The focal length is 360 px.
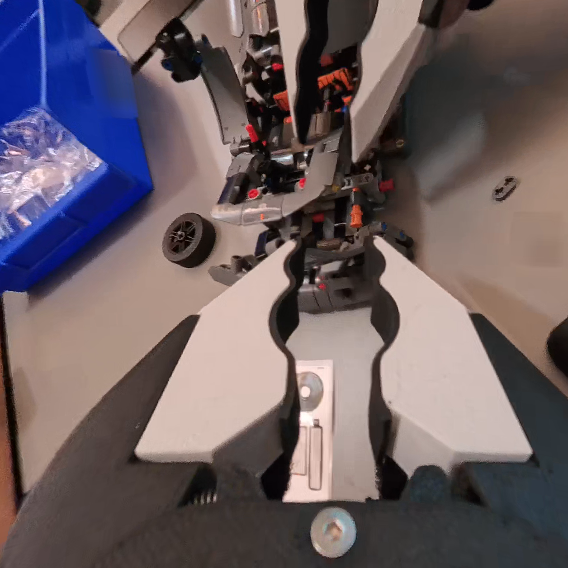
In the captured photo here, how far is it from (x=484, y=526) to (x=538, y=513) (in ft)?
0.037

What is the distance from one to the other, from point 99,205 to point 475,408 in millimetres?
351

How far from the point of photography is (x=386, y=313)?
0.316 ft

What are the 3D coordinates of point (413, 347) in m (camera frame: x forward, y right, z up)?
(0.081, 0.031, -0.014)

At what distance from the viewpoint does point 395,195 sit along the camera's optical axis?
0.225 metres

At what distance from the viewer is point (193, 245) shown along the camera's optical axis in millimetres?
290

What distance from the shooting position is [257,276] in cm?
11.1

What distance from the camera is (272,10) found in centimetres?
23.7

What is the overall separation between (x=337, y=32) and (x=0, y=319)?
0.443 m

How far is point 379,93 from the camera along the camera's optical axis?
151mm

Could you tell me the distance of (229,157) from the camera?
324mm

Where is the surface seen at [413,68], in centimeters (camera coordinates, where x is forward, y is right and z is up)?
(14.5, 5.6, 9.2)

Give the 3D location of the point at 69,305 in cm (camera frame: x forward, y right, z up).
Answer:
(37.8, -19.5, -1.9)

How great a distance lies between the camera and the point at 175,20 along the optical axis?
20.2cm

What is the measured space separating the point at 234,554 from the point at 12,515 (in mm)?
358

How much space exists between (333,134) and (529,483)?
7.34 inches

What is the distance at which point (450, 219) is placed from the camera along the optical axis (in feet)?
0.660
